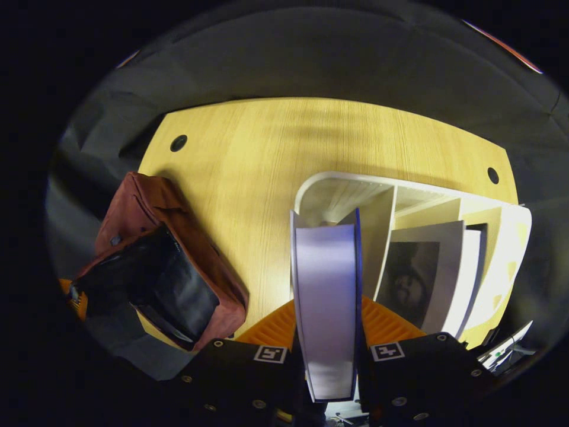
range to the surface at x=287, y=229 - 13 inches
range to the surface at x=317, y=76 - 11 inches
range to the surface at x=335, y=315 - 4 inches
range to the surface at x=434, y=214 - 7 inches
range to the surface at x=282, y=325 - 4 inches
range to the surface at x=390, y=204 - 6 inches
